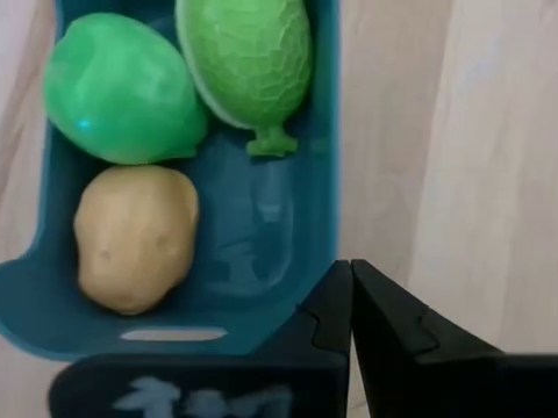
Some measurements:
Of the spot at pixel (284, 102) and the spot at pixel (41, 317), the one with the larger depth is the spot at pixel (284, 102).
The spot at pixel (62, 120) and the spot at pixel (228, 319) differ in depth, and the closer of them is the spot at pixel (62, 120).
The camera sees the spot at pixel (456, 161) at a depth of 17.0 centimeters.
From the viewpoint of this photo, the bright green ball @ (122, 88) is 12.2 centimeters away.
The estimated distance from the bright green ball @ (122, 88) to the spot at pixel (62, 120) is 2.2 centimeters.
